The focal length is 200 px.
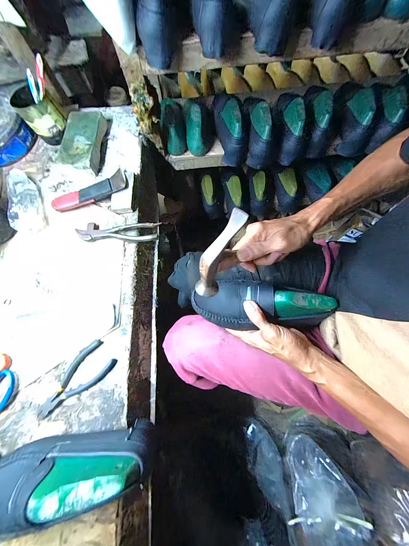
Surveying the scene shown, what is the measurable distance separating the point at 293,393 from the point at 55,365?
0.440 m

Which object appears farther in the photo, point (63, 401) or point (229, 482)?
point (229, 482)

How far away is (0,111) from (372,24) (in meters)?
0.869

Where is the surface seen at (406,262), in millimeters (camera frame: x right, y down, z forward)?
(255, -14, 251)

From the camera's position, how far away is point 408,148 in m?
0.284

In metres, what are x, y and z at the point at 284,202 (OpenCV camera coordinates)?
(0.356, -0.311, 0.879)

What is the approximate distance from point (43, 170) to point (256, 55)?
1.873ft

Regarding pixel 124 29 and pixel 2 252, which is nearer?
pixel 124 29

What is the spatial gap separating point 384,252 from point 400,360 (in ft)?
0.482

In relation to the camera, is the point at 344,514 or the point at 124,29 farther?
the point at 344,514

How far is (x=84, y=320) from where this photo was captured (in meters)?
0.393

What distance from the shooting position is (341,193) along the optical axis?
1.014 feet

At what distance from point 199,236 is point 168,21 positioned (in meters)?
0.719

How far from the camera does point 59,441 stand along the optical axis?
1.000 feet

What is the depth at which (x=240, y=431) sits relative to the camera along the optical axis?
727 mm

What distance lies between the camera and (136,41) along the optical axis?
1.270 ft

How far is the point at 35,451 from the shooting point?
29.4cm

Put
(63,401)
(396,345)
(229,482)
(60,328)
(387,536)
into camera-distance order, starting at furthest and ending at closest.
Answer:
(229,482)
(387,536)
(60,328)
(63,401)
(396,345)

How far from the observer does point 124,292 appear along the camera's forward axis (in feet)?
1.333

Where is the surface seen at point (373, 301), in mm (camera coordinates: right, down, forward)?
(246, 41, 288)

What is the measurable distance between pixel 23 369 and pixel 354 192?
0.652 metres

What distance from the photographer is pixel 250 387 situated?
1.219 ft

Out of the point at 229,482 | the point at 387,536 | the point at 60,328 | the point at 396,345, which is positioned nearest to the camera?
the point at 396,345
